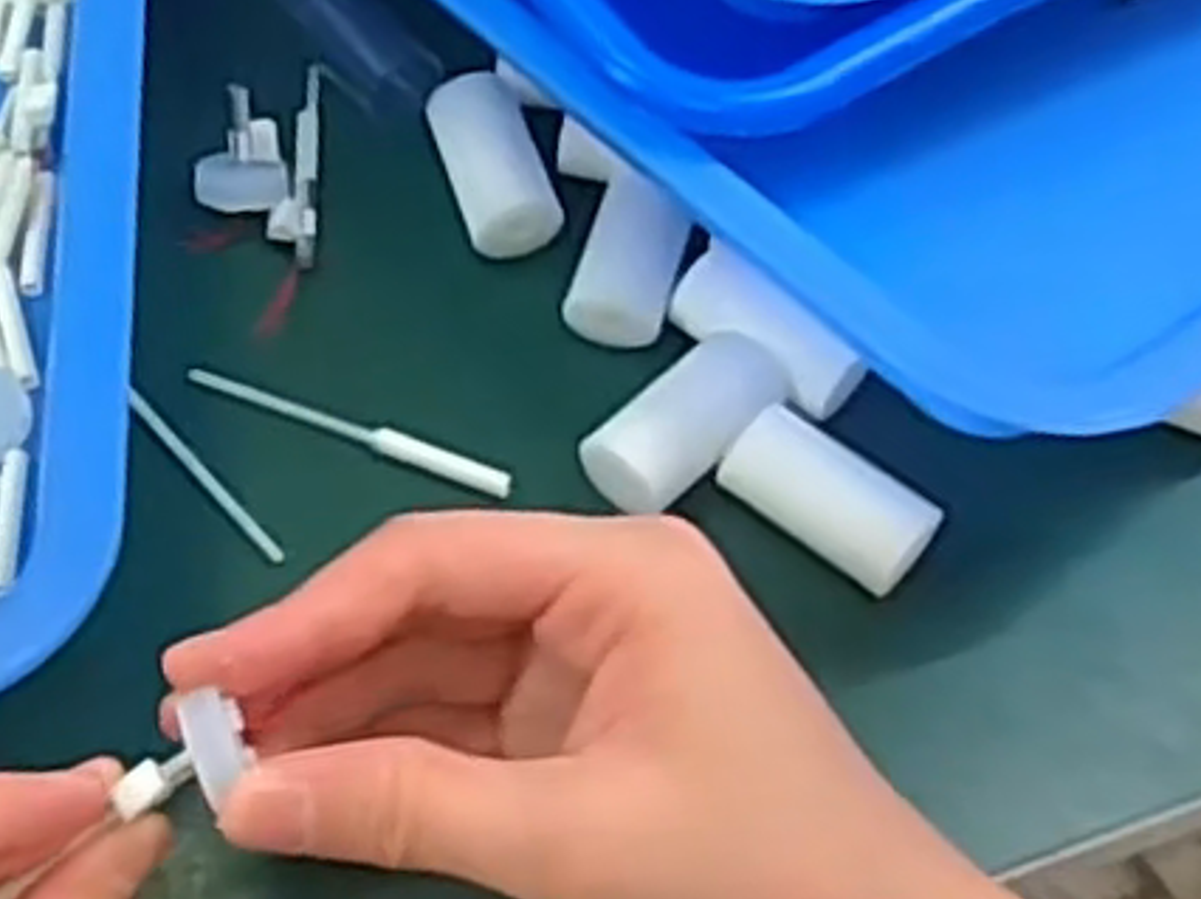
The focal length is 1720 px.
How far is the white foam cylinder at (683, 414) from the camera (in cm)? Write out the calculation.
Edges: (601, 502), (767, 352)
Real size ≈ 4.6 cm
Size in the image = √((767 − 601)² + (502 − 352)²) = 224 px
Depth = focal length × real size / size in the image = 1720 × 4.6 / 224 = 35.3 cm
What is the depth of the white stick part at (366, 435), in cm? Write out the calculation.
Edges: (189, 371), (513, 494)
Real size ≈ 7.3 cm
Size in the image = √((513 − 189)² + (494 − 371)²) = 347 px
Depth = focal length × real size / size in the image = 1720 × 7.3 / 347 = 36.2 cm
